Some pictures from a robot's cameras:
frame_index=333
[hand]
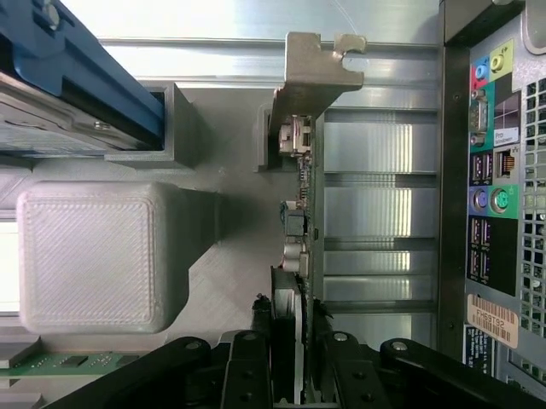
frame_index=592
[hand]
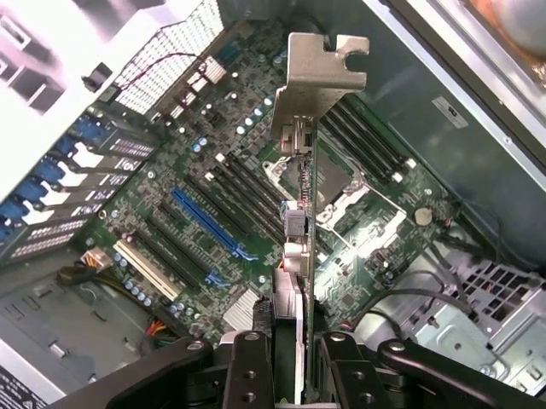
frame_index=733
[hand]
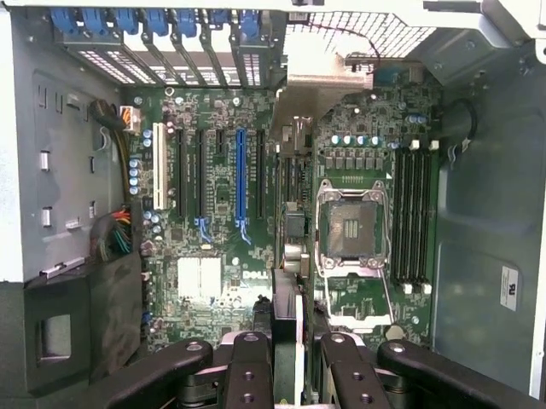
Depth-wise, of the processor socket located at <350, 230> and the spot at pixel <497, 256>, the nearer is the spot at pixel <497, 256>.
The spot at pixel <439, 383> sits 86mm from the camera.
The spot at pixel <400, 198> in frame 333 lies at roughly 209mm from the camera.
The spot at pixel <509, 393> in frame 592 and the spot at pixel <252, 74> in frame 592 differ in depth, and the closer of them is the spot at pixel <509, 393> in frame 592.
